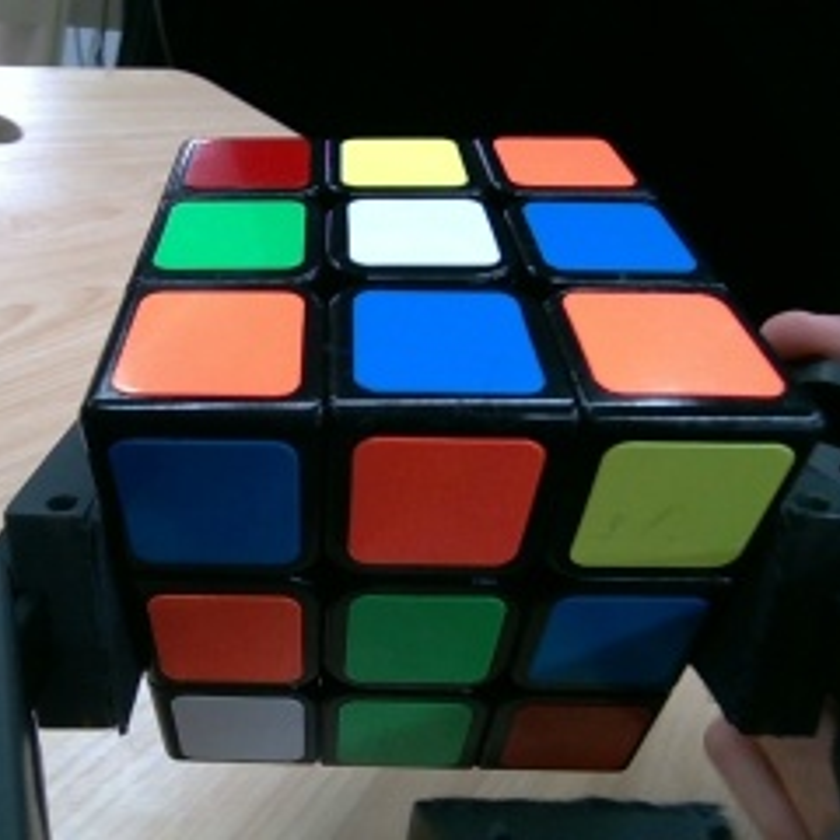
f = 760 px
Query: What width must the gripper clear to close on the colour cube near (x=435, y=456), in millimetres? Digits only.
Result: 62
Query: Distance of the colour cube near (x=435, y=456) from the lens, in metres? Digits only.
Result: 0.066
